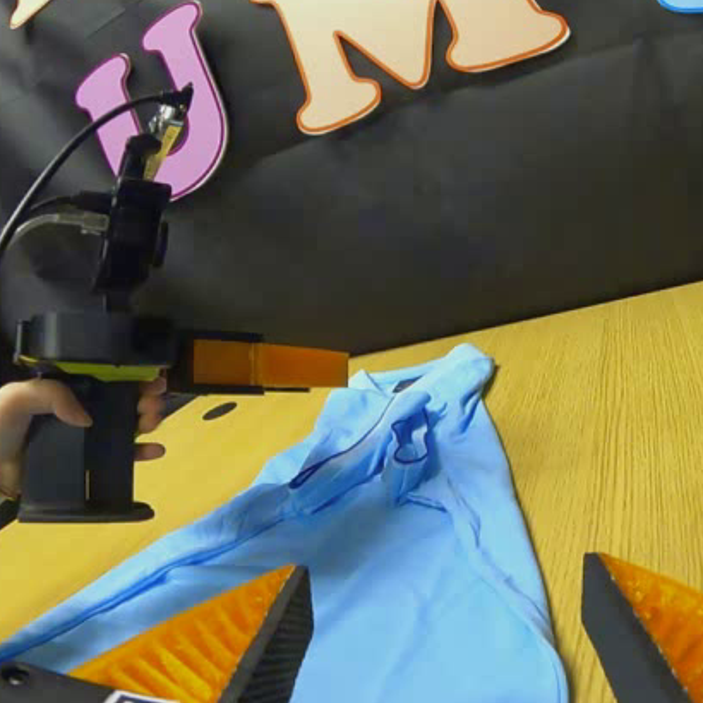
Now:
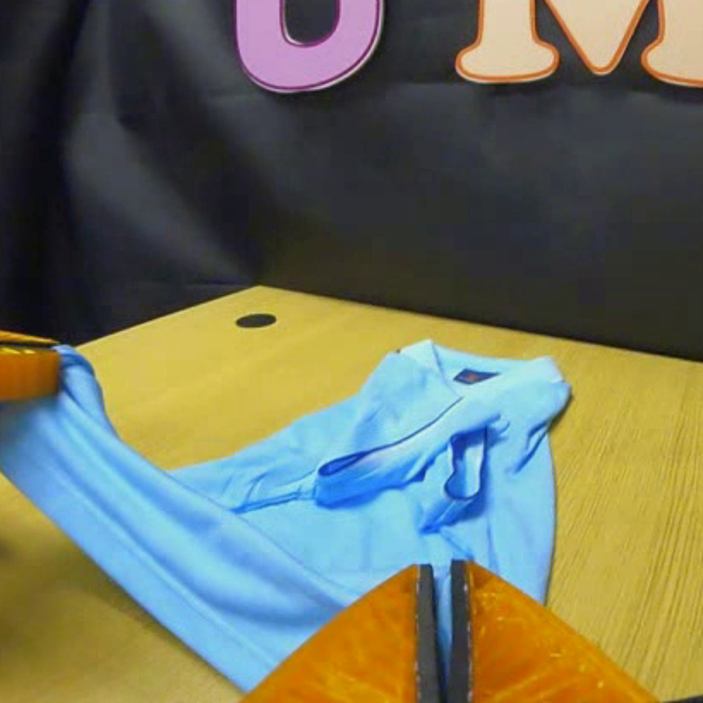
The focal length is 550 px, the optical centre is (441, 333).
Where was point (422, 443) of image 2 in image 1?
[372, 441]
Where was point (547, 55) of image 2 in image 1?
[369, 89]
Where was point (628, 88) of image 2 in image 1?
[447, 90]
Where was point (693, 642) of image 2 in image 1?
[662, 508]
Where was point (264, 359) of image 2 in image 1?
[235, 435]
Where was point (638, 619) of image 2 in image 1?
[605, 506]
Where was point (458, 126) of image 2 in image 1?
[322, 177]
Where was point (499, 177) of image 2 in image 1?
[373, 207]
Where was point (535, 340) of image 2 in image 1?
[466, 334]
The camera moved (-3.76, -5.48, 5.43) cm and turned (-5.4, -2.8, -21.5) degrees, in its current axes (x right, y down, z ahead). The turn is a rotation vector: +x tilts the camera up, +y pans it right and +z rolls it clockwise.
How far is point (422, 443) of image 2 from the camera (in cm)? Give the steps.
Same point in image 1: (372, 441)
Lens distortion: too large to triangulate
Estimated depth ≈ 36.9 cm
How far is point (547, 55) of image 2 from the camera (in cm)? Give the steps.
Same point in image 1: (369, 89)
Lens distortion: too large to triangulate
Estimated depth ≈ 53.3 cm
